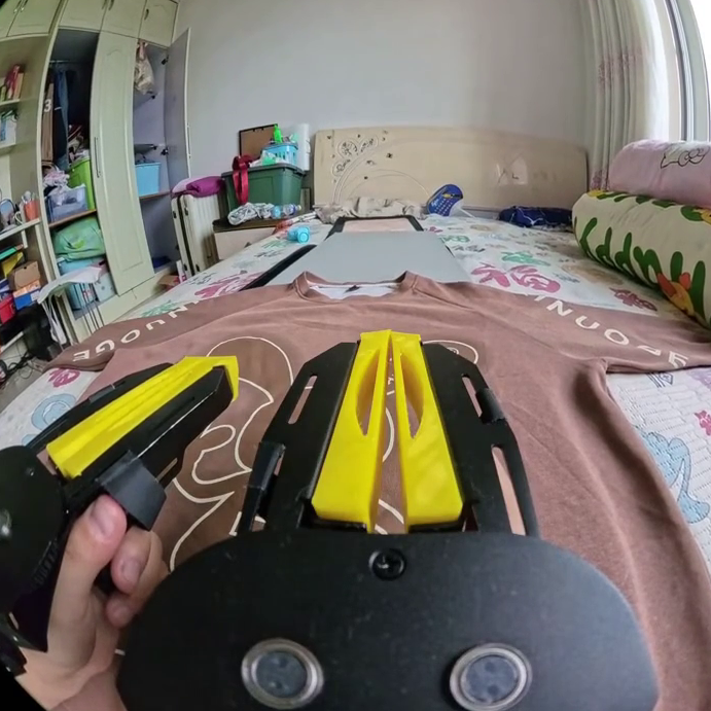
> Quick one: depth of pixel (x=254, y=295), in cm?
That's 63.5 centimetres.
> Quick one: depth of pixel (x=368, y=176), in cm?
That's 214.0 centimetres.
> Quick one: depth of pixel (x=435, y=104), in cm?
That's 180.4 centimetres.
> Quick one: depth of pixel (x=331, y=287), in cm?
That's 66.0 centimetres.
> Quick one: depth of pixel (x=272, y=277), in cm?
That's 81.8 centimetres.
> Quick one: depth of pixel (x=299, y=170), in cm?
That's 212.4 centimetres.
